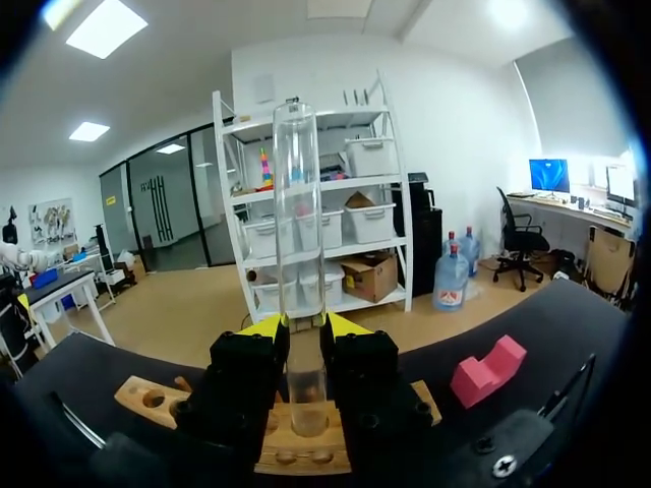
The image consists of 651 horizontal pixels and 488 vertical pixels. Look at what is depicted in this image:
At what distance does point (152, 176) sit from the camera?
2905 millimetres

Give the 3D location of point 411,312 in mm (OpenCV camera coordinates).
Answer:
(747, 568, 1421)

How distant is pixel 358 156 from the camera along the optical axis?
1.202 m

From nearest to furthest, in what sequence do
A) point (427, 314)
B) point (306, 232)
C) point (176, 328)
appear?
point (306, 232)
point (427, 314)
point (176, 328)

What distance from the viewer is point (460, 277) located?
1.199 m

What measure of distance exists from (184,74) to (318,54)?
183.0 cm

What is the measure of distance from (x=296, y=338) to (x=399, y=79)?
87.63 inches

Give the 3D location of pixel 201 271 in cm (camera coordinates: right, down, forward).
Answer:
(-172.5, 55.0, 304.4)

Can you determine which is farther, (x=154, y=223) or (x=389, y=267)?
(x=154, y=223)

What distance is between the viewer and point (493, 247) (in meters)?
1.848

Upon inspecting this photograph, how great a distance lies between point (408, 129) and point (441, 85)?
720mm

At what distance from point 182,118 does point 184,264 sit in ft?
8.107

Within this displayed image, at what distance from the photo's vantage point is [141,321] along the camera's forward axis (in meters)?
1.648

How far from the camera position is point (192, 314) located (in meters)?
1.826

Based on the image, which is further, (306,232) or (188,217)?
(188,217)

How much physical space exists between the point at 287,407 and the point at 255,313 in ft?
4.873

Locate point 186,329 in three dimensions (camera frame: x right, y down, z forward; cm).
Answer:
(-112.5, 83.8, 156.8)

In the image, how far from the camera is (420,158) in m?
1.689

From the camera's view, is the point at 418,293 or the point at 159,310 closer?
the point at 418,293

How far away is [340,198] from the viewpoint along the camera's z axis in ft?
5.552

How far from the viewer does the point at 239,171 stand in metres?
1.606

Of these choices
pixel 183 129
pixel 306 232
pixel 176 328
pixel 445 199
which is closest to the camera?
pixel 306 232

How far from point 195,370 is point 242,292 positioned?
215.6 centimetres
